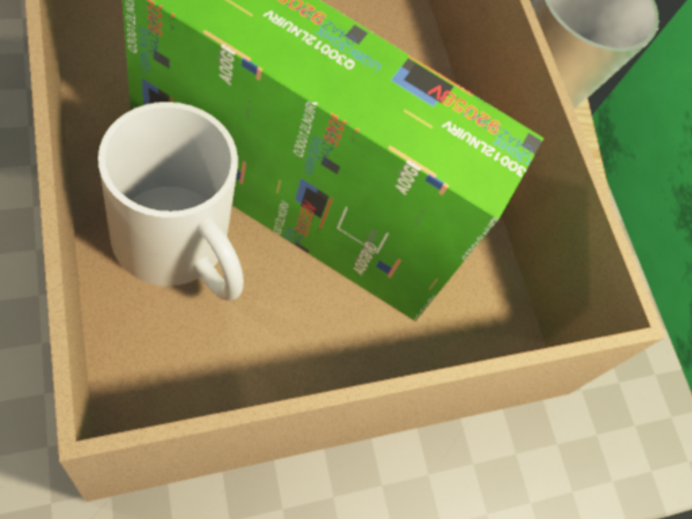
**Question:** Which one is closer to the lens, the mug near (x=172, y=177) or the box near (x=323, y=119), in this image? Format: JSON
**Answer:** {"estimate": "box"}

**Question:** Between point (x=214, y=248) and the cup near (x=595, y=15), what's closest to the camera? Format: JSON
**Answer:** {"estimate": "point (x=214, y=248)"}

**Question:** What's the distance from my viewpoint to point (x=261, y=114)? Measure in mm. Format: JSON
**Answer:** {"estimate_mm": 420}

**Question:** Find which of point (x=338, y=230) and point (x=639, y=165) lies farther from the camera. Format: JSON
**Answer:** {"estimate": "point (x=639, y=165)"}

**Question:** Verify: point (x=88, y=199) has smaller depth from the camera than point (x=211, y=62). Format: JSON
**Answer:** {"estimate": false}

